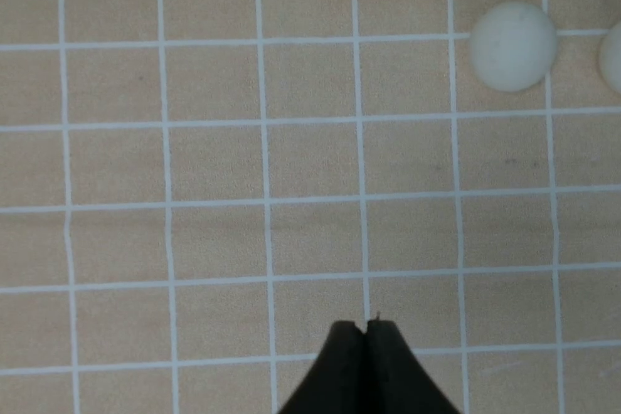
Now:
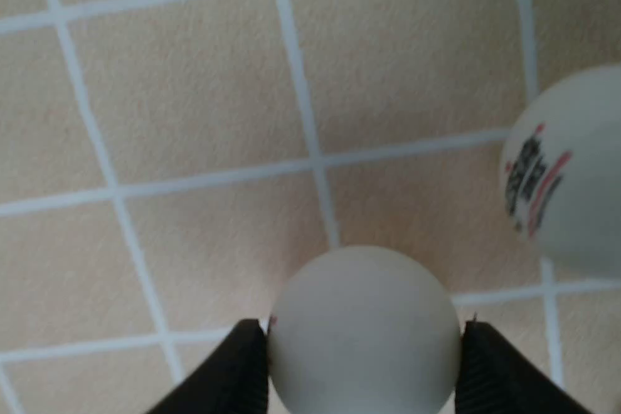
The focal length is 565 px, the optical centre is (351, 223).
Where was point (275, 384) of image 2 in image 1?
on the gripper
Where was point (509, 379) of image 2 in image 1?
on the gripper
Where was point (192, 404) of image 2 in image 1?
on the gripper
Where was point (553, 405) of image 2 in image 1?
on the gripper
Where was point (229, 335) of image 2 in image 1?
on the gripper
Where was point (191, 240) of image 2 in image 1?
out of view
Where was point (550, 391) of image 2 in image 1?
on the gripper
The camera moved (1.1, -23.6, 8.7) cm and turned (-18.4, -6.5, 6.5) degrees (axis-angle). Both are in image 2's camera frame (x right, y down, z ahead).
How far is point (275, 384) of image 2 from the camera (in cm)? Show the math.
In image 1: it moves with the camera, so can't triangulate
Depth: about 10.9 cm
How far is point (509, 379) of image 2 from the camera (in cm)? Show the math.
In image 1: it moves with the camera, so can't triangulate
Depth: about 9.0 cm
